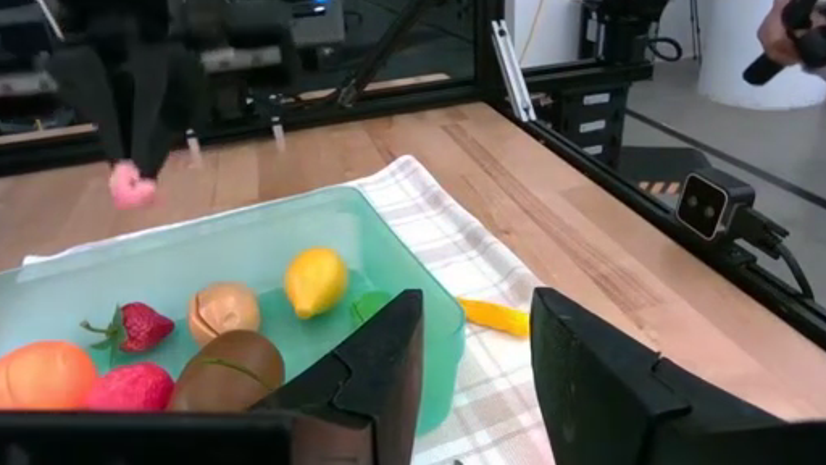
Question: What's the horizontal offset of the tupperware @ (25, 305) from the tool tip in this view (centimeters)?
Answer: 26.3 cm to the left.

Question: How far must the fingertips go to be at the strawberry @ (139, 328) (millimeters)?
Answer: Approximately 297 mm.

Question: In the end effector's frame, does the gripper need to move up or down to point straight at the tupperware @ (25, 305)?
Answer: Down.

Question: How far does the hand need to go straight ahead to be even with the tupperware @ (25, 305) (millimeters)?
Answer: Approximately 186 mm.

